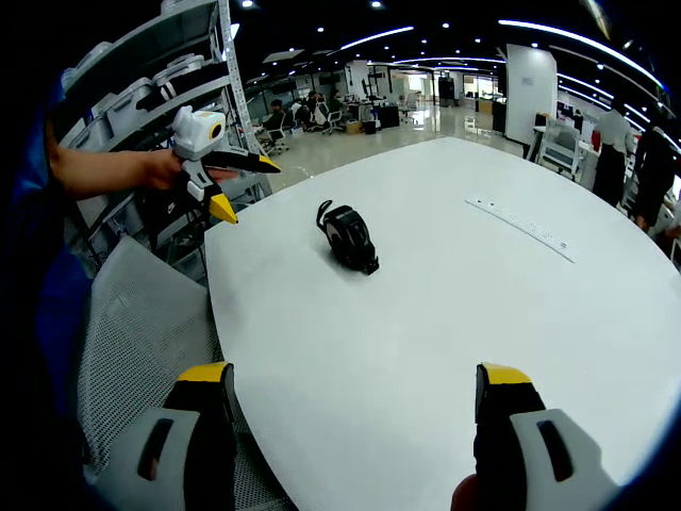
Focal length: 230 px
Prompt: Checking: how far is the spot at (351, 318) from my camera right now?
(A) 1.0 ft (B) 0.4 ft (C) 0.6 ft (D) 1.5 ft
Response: (A) 1.0 ft

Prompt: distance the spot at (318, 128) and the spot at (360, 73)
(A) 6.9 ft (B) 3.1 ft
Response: (A) 6.9 ft

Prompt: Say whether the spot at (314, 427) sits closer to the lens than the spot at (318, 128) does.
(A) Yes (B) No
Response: (A) Yes

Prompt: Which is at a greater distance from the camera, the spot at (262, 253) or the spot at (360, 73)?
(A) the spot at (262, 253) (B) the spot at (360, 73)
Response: (B) the spot at (360, 73)

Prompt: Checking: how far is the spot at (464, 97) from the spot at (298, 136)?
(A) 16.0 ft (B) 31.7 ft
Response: (A) 16.0 ft

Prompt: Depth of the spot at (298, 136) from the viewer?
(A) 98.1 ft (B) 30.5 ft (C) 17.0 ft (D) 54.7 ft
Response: (C) 17.0 ft

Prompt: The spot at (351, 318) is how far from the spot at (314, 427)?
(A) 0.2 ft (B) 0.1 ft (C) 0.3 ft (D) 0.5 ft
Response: (D) 0.5 ft

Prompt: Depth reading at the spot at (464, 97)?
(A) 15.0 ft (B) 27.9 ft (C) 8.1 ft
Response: (A) 15.0 ft

